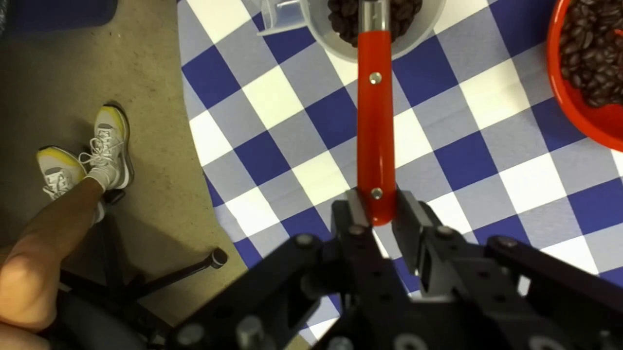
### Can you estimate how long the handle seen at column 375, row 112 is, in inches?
3.5

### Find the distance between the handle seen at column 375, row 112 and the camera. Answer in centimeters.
16.3

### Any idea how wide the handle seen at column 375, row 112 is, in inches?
0.6

